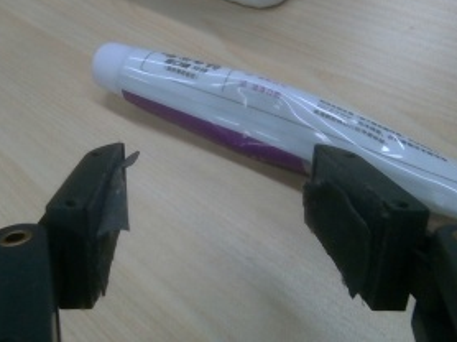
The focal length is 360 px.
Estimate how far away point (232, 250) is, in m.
0.151
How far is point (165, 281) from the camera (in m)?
0.147
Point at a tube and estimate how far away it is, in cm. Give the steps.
Location: (258, 115)
Edges: (304, 171), (328, 103)
Size in the image = √((328 - 304)² + (171 - 103)²) = 72 px
Actual size ≈ 3.1 cm
Depth = focal length · actual size / size in the image = 360 · 3.1 / 72 = 15.5 cm
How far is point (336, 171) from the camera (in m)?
0.086
